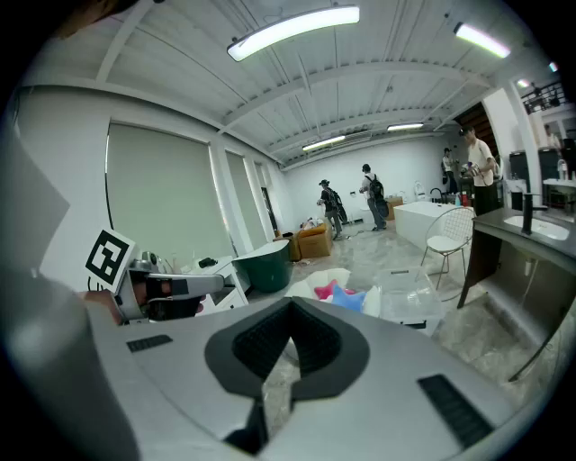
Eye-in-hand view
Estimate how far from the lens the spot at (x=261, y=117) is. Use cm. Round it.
206

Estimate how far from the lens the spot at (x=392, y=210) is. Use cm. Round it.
351

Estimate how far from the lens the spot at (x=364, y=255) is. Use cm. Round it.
212

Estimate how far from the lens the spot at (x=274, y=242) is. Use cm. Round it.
257

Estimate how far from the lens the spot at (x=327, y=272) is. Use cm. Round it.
141

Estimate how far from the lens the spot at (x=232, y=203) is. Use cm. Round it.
203

